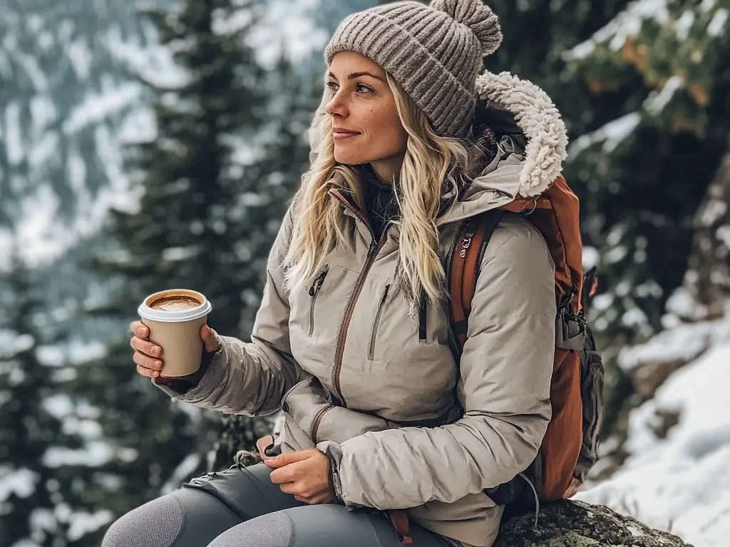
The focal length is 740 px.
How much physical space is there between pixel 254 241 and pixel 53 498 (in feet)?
21.2

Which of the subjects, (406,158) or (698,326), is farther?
(698,326)

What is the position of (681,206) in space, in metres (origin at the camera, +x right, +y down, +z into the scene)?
(3.21, -0.68, 7.50)

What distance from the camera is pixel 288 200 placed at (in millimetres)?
13508

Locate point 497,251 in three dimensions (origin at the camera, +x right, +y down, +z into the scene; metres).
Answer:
(0.36, -0.06, 2.01)

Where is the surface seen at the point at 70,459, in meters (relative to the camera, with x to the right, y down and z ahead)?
(-5.88, 3.71, 14.80)

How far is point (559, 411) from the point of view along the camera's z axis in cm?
219

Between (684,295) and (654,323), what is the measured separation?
16.9 inches

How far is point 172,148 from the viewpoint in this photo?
42.4 ft

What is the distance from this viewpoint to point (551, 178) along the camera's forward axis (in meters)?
1.99

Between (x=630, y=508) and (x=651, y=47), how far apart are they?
10.8 feet

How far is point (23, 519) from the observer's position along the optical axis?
1391 cm

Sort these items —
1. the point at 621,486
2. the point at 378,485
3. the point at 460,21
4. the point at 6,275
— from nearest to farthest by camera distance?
1. the point at 378,485
2. the point at 460,21
3. the point at 621,486
4. the point at 6,275

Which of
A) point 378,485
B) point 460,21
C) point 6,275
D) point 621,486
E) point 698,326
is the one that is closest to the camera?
point 378,485

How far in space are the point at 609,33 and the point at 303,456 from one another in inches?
197

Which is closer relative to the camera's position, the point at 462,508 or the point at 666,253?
the point at 462,508

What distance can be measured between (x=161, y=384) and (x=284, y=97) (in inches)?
614

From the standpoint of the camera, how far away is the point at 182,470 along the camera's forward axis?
24.2ft

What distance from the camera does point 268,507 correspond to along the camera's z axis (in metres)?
2.30

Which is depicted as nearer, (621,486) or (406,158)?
(406,158)

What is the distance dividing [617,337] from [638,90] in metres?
2.44

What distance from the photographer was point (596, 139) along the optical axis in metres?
6.72

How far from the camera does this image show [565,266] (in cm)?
216
